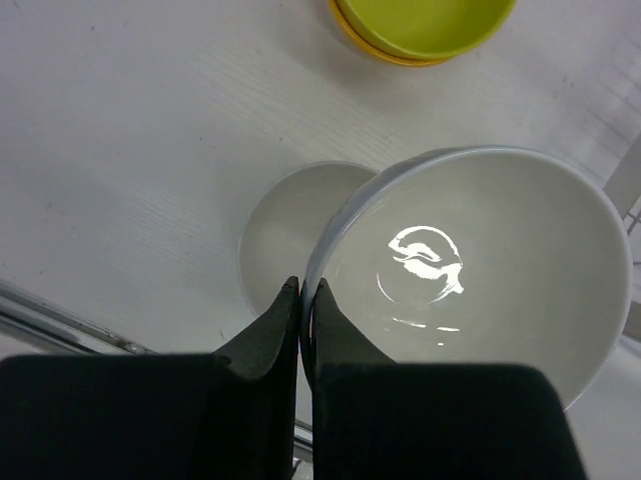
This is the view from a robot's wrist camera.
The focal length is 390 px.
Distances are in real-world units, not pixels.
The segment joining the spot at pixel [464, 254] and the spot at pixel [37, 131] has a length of 278 mm.
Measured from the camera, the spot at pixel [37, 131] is 256 mm away.
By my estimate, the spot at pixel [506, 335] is 173 mm from the camera.
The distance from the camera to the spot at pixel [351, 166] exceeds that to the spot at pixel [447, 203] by 124 mm.
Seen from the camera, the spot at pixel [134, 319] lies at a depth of 286 mm.
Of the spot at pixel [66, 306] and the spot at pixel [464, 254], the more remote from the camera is the spot at pixel [66, 306].
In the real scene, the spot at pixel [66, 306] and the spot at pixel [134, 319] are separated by 47 mm, point to point.
